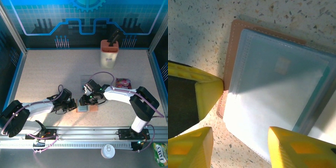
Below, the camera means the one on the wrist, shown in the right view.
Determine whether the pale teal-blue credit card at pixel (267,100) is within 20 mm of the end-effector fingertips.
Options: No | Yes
No
